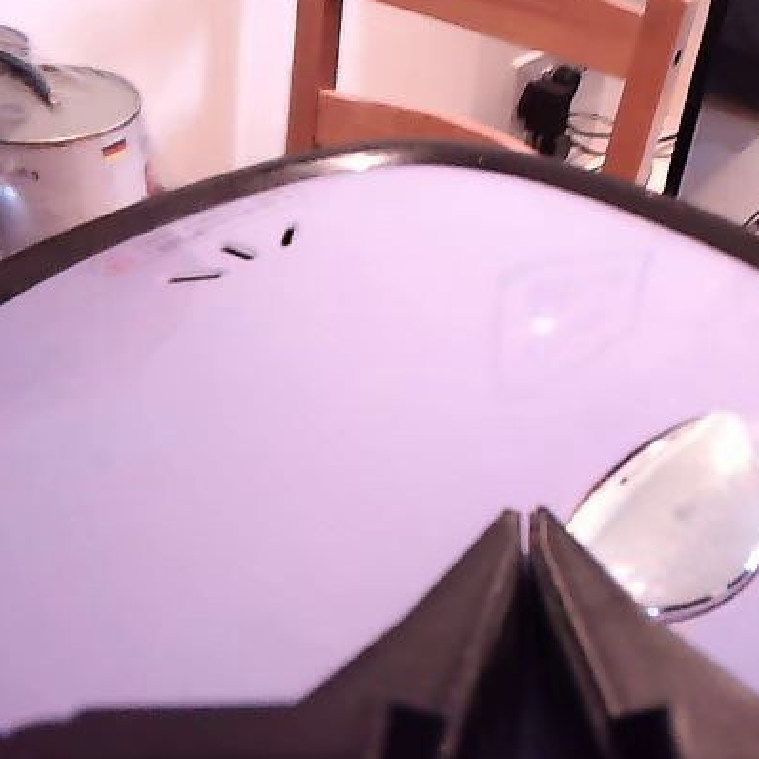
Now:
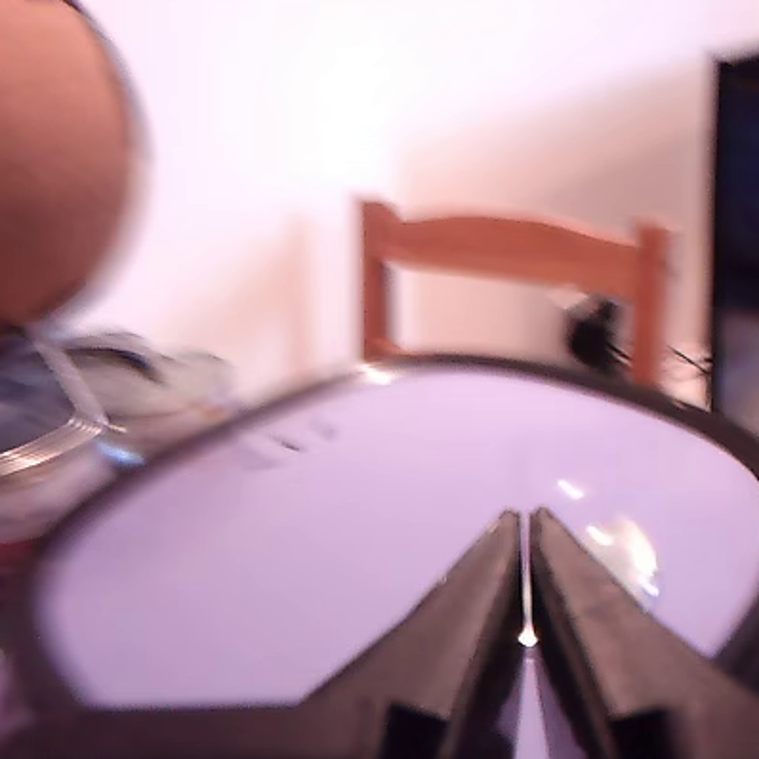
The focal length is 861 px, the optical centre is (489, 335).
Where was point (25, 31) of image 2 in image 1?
out of view
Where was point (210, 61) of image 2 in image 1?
out of view
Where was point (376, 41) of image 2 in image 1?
out of view
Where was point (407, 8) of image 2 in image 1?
out of view
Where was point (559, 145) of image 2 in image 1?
out of view
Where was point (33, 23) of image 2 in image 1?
out of view
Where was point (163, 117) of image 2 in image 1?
out of view
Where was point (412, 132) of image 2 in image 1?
out of view
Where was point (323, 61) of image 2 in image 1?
out of view
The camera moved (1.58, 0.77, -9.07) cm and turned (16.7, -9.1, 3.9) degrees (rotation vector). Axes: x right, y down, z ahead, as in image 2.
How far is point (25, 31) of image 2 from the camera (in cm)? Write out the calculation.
Match in image 1: out of view, so can't triangulate
Estimated depth ≈ 41.0 cm
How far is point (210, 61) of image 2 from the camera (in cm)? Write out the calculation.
Match in image 1: out of view, so can't triangulate
Estimated depth ≈ 73.2 cm
